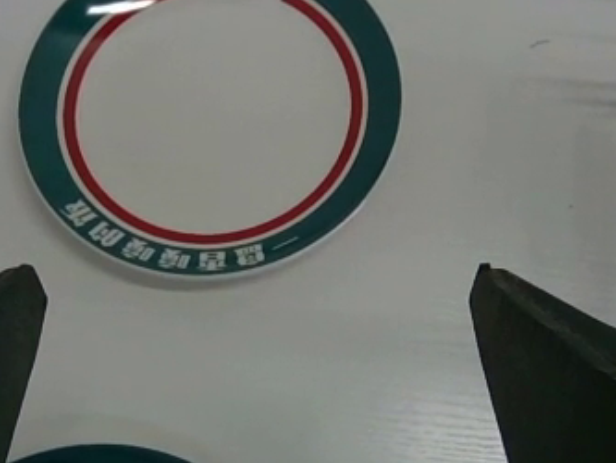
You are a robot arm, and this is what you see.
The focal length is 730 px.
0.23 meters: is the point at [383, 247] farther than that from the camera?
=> Yes.
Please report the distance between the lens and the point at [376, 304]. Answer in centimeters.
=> 35.4 centimeters.
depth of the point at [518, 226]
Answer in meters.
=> 0.368 meters.
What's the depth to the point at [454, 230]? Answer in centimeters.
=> 36.7 centimeters.
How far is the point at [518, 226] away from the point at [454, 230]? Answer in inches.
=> 1.3 inches.
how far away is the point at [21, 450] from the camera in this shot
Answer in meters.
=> 0.331 meters.
